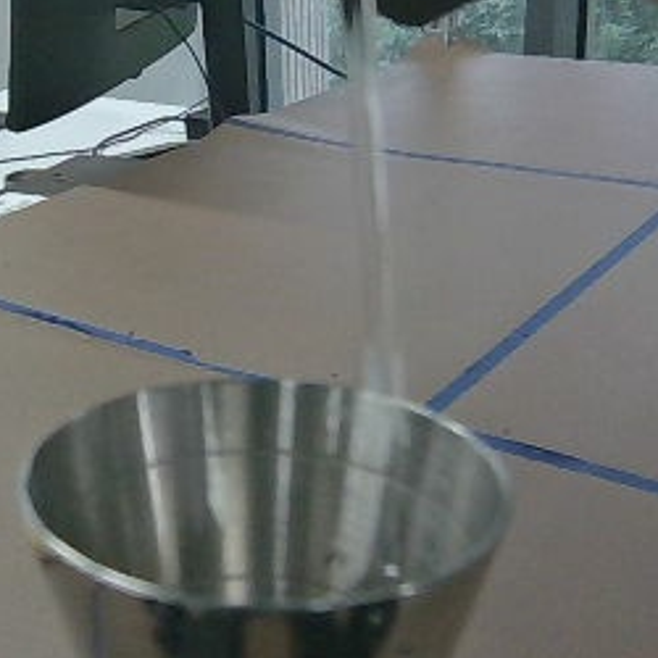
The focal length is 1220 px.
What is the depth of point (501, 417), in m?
0.561
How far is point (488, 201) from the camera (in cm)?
85.7
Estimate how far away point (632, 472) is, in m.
0.508
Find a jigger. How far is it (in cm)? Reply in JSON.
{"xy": [267, 551], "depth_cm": 20.2}
